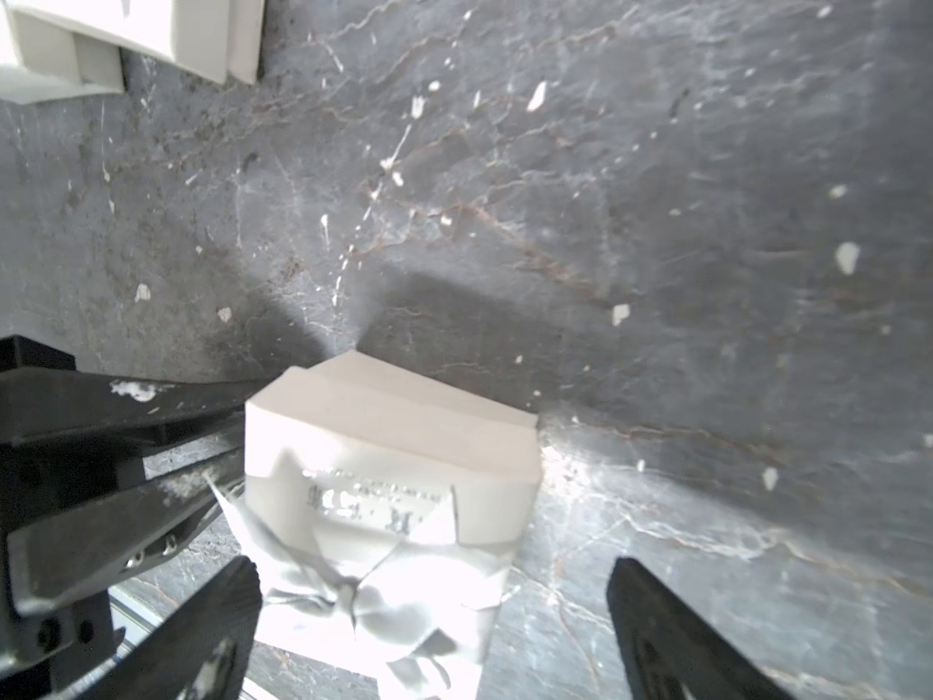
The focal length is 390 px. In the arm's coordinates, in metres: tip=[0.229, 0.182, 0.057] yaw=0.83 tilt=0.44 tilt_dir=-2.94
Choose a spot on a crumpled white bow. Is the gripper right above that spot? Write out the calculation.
Crumpled white bow: pixel (379, 594)
Spot straight below the gripper: (464, 569)
Gap right in the image ≈ -0.021 m
Gap up in the image ≈ -0.010 m
Image right, in the arm's axes = (cos(yaw), sin(yaw)) = (cos(0.83), sin(0.83)) = (0.675, 0.738)
Image up, in the arm's axes = (-sin(yaw), cos(yaw)) = (-0.738, 0.675)
Move = gap right × image right + gap up × image up = -0.021 × (0.675, 0.738) + (-0.010) × (-0.738, 0.675) = (-0.007, -0.022) m
Goal = tip + move = (0.229, 0.182) + (-0.007, -0.022) = (0.222, 0.160) m
Distance to move = √((-0.007)² + (-0.022)²) = 0.023 m
Lined up (within 0.02 m)? 0.023 ≥ 0.02, so no
